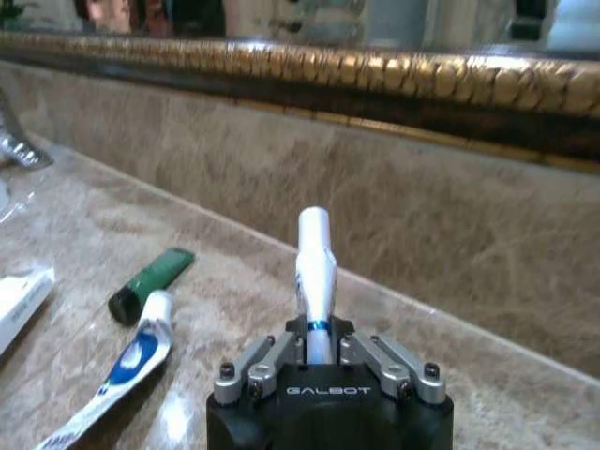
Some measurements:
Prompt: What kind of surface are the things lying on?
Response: They are lying on a shiny, brownish-beige marble-look countertop.

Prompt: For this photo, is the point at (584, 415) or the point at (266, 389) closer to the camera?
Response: point at (266, 389)

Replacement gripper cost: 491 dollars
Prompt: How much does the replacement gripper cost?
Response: The replacement gripper costs 491 dollars.

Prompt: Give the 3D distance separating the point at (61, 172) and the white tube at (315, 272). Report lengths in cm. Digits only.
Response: 60.2

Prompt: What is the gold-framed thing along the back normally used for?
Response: Looking at your reflection.

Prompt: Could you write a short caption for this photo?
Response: A robot gripper holds a slim white item above a counter scattered with toiletries.

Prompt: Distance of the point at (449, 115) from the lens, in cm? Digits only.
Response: 23.8

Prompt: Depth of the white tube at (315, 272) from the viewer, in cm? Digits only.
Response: 21.5

